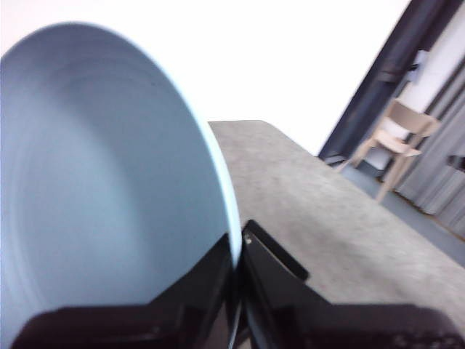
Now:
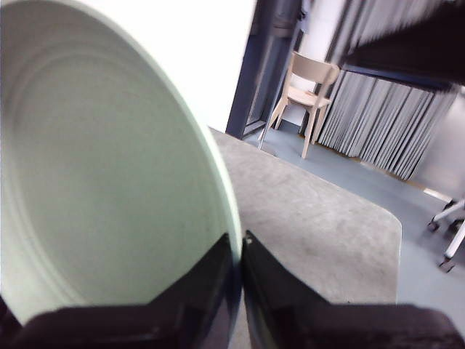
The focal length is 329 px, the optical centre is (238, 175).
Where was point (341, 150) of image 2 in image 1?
[419, 205]
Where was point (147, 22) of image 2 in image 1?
[288, 57]
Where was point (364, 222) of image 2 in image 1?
[452, 282]
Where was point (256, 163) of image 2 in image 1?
[356, 200]
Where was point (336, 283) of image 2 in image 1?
hidden
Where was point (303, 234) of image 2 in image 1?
[396, 276]
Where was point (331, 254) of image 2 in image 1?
[420, 301]
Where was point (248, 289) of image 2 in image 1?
on the gripper
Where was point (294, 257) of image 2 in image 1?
[387, 293]
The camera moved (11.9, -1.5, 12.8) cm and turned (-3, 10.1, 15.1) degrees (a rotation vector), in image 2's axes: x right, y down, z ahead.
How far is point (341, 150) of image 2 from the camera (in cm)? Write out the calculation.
Same point in image 1: (419, 205)
Lens distortion: small
Corrected for the turn = (419, 205) rotated by (3, -10.1, -15.1) degrees = (349, 149)
Shift in x = 349 - 341 = 8 px, too small to triangulate
Depth: about 351.6 cm
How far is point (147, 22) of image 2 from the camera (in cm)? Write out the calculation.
Same point in image 1: (288, 57)
Lens distortion: small
Corrected for the turn = (288, 57) rotated by (3, -10.1, -15.1) degrees = (195, 36)
Shift in x = 195 - 147 = 48 px
Pixels from centre = 195 - 238 = -43 px
Depth = (focal length * move right - pixels from centre * move ahead) / shift = (329 * 11.9 - (-43) * 12.8) / 48 = (3915.1 - (-550.4)) / 48 = 4465.5 / 48 = 93.0 cm
